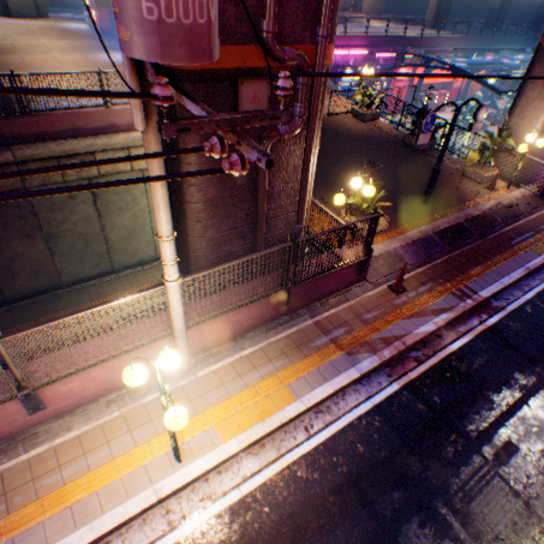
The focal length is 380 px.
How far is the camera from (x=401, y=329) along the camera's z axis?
28.3ft

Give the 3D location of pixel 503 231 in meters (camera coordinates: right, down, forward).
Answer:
(7.86, -1.37, 12.26)

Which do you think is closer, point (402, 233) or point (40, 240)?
point (402, 233)

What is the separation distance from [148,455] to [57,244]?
41.2ft

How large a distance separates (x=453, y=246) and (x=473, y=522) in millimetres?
7655

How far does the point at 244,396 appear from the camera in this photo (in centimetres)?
717

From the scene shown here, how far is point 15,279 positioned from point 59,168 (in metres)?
16.4

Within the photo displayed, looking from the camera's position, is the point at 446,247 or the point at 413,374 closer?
the point at 413,374

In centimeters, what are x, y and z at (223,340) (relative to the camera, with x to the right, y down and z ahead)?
(-95, 142, 804)

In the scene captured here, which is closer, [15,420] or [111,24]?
[15,420]

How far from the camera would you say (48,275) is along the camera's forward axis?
16.9m

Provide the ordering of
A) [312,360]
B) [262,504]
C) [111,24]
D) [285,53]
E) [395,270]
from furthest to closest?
[111,24], [395,270], [312,360], [285,53], [262,504]

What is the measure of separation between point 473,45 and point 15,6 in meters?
41.9

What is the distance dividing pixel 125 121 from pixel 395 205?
10448 millimetres

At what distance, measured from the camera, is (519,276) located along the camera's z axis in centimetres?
1042

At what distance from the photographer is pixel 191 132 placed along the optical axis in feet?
9.08

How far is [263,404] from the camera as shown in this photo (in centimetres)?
707

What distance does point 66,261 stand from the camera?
16923 mm

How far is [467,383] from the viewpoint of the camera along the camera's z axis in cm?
781

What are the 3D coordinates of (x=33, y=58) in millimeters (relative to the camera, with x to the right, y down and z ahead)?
(-12450, -11263, 21963)

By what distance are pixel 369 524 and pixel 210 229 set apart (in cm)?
601

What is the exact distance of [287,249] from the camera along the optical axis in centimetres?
744

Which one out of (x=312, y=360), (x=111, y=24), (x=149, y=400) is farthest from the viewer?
(x=111, y=24)
